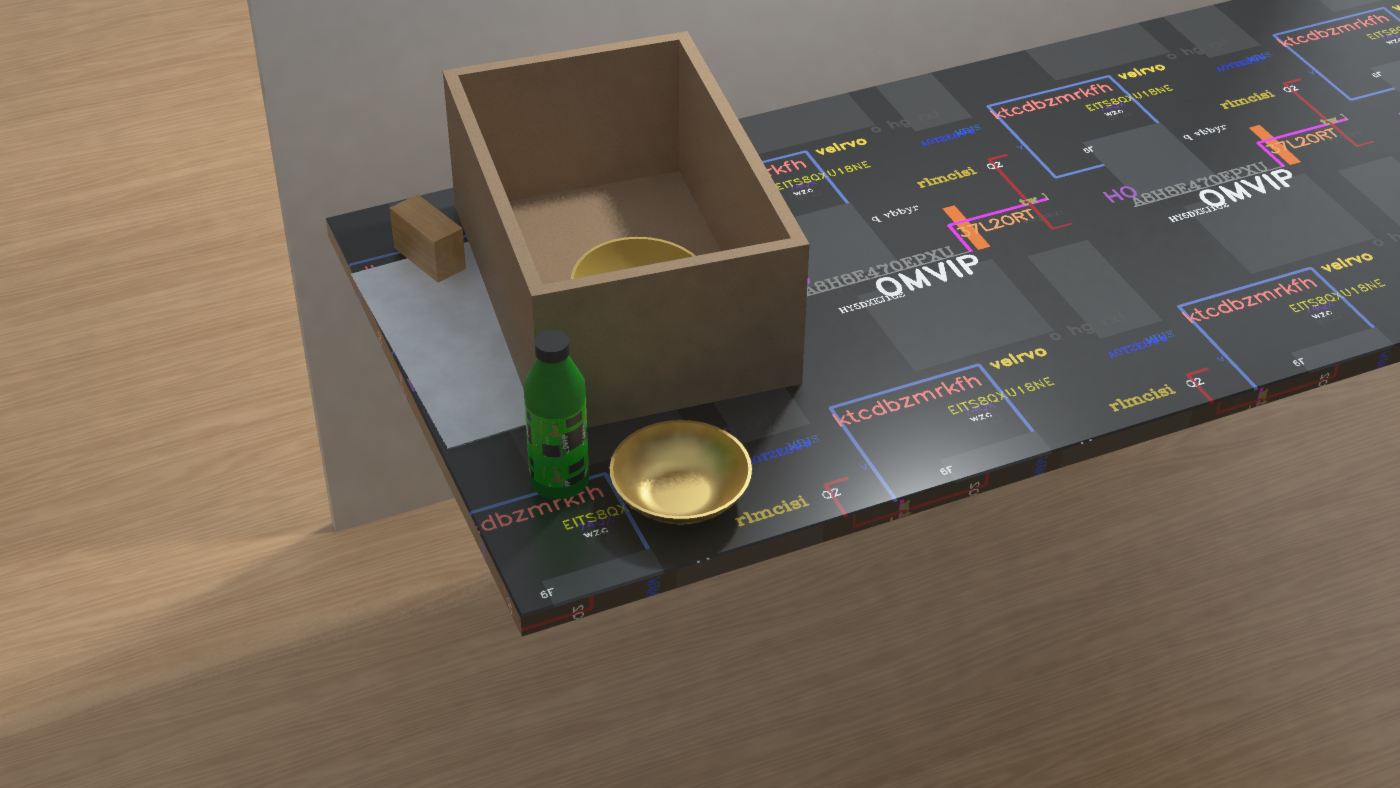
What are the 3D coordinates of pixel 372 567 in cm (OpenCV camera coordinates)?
(-43.2, 22.9, 268.4)

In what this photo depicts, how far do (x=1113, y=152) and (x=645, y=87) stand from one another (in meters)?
0.533

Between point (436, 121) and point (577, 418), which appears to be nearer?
point (577, 418)

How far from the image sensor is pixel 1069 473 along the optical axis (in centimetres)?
282.4

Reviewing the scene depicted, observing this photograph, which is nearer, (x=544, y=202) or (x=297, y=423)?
(x=544, y=202)

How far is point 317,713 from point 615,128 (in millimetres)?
844

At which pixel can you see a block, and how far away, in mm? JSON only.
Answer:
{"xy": [428, 238], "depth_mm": 2049}

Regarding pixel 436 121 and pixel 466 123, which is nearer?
pixel 466 123

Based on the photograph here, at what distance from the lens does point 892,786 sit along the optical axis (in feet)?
7.948

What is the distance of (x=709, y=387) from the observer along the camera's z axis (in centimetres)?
193.5

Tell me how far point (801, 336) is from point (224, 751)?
0.981m

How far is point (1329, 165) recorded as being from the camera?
2.245m

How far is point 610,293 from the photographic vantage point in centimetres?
182.2

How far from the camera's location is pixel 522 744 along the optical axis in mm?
2466

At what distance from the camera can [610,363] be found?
1.877m

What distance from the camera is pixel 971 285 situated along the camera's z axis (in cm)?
208.4

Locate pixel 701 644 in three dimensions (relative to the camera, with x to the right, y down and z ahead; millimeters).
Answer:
(2, 318, 2587)

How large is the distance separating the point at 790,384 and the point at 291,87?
2.328ft
